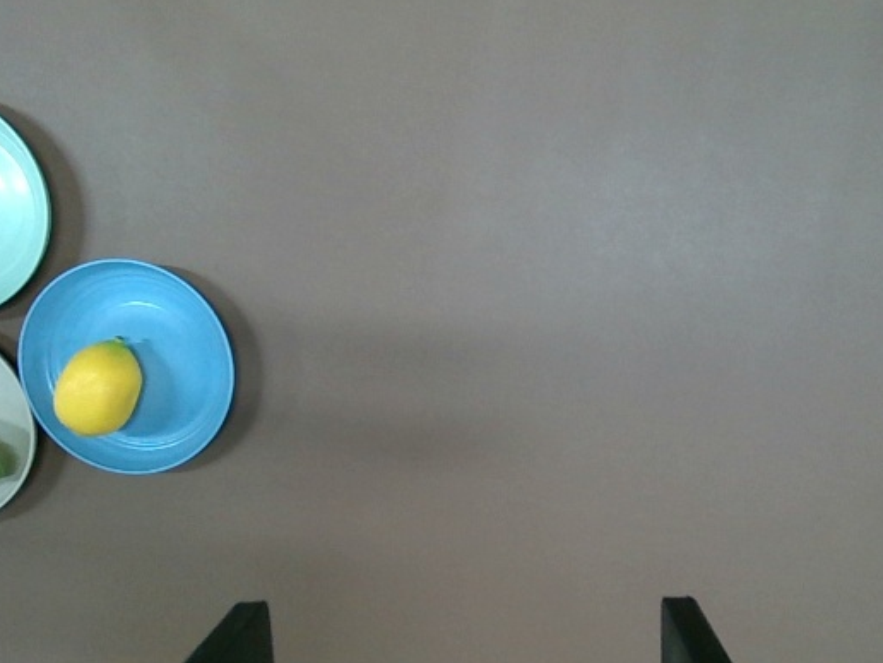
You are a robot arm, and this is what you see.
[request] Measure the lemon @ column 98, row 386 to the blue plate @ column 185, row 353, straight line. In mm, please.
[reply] 76 mm
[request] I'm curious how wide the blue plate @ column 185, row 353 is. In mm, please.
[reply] 196 mm
